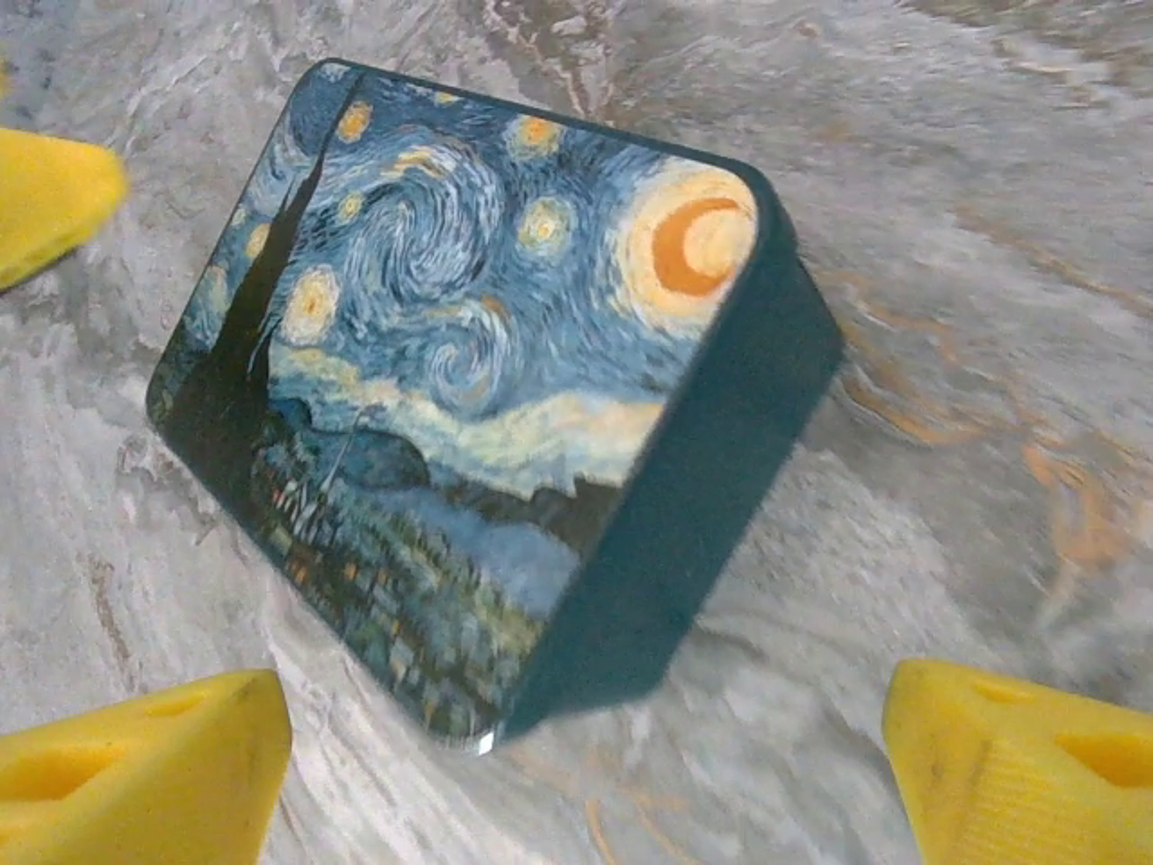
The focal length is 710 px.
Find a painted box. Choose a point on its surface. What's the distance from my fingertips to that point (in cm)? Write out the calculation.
Where the fingertips would meet: pixel (587, 699), depth ≈ 9.4 cm
Painted box: pixel (501, 355), depth ≈ 15.1 cm
Ahead = object depth - fingertip depth = 15.1 - 9.4 = 5.7 cm
Right of the fingertips ≈ -1.8 cm
Down from the fingertips ≈ -5.2 cm
Straight-line distance = √(ahead² + right² + down²) = √(5.7² + (-1.8)² + (-5.2)²) = 7.9 cm
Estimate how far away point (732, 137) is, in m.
0.220
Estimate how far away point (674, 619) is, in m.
0.180
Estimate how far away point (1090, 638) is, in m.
0.149
